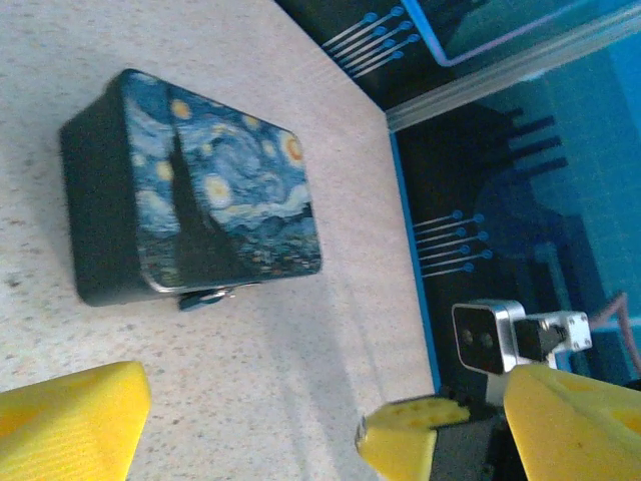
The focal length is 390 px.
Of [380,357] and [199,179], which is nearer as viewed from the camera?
[199,179]

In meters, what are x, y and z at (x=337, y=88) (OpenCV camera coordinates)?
(0.028, -0.257, 0.661)

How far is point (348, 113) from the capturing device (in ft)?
2.205

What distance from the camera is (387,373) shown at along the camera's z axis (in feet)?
1.833

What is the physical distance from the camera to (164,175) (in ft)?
0.722

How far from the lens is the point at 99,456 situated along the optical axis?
7.5cm

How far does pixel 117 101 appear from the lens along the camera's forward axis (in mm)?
211

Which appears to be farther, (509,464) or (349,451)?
(349,451)

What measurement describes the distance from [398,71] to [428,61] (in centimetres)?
5.9

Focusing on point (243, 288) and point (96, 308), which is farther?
point (243, 288)

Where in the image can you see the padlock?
(203, 293)

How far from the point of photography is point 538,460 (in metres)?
0.080

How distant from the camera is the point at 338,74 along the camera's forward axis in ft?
2.232

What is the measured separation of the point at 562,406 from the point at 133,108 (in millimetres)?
229

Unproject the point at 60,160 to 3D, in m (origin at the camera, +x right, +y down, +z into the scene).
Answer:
(-0.166, -0.051, 0.247)

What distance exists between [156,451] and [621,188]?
76.9 centimetres

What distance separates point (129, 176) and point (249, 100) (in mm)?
266

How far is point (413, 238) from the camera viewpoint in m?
0.827
